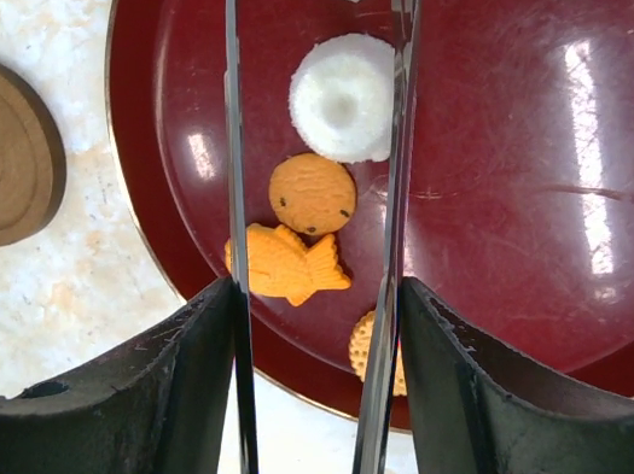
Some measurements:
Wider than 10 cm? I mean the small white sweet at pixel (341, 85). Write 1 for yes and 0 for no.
0
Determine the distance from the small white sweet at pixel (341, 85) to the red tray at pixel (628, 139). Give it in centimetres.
12.5 cm.
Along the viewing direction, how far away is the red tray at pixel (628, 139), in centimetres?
22.1 cm.
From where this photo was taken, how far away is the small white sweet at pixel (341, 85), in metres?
0.215 m.
